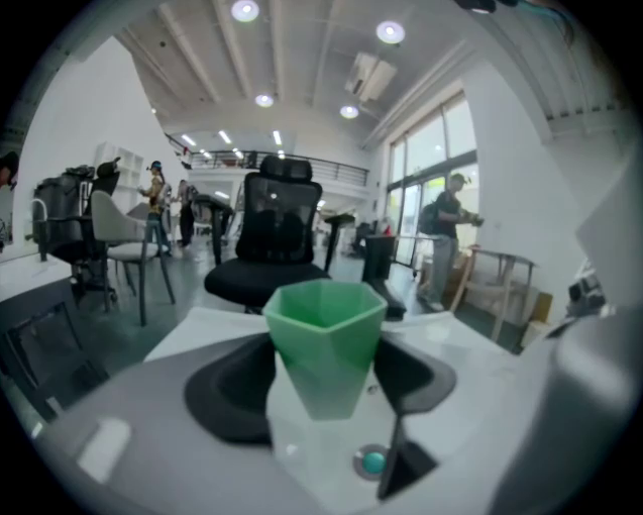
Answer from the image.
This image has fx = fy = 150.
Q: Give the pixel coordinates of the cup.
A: [324, 342]
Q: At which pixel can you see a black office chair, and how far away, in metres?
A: [274, 241], 0.9 meters
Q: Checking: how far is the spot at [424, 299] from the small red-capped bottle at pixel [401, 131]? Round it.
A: This image doesn't seem to have a small red-capped bottle in it.
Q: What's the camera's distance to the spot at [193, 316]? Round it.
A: Maybe 0.2 meters.
